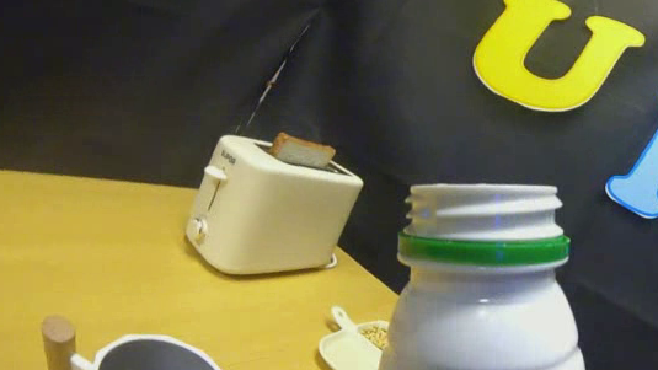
Query: Could you estimate how far the spot at (525, 129) is from the camera?
Result: 70.2 cm
Query: Could you estimate how far the spot at (202, 226) is from the camera?
Result: 52.0 cm
Query: Could you estimate how far the spot at (399, 277) is from the camera?
Result: 79.2 cm
